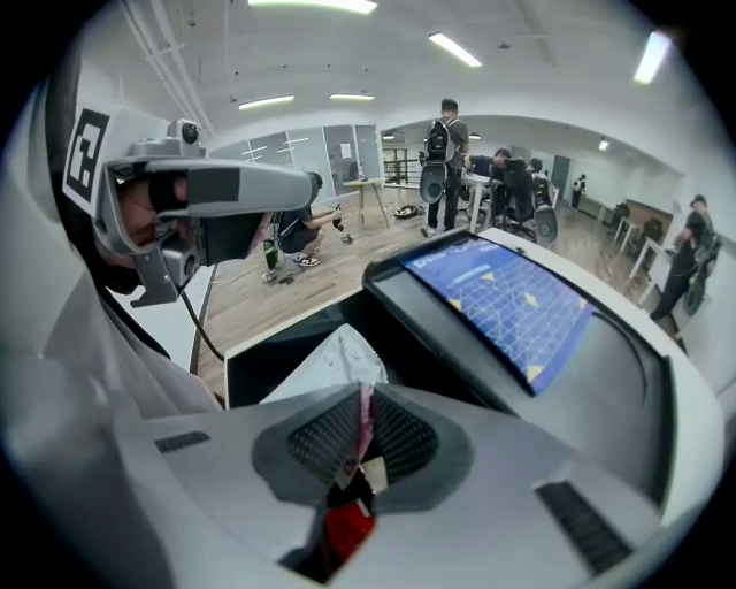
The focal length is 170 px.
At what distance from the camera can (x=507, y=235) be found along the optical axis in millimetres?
342

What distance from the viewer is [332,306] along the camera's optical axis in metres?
0.13

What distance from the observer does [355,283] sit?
1.55 metres

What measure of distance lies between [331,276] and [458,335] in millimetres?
1666

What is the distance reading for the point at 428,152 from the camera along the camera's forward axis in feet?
4.85

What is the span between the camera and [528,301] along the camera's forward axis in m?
0.09

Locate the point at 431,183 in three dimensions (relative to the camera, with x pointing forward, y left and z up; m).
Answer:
(1.612, -0.666, 1.232)

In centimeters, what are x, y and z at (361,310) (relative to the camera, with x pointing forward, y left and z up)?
(13.8, 0.7, -1.0)

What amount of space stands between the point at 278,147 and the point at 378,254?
460.6 cm

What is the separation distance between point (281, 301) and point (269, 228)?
0.82 m

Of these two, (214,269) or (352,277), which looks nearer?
(352,277)

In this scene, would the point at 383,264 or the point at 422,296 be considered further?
the point at 383,264

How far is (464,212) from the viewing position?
2770 mm

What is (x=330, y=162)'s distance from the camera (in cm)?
433.5

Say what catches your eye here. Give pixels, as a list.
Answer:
- packet (331, 357)

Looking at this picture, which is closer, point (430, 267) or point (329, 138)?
point (430, 267)

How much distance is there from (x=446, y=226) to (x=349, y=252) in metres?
1.24

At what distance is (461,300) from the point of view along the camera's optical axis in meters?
0.10
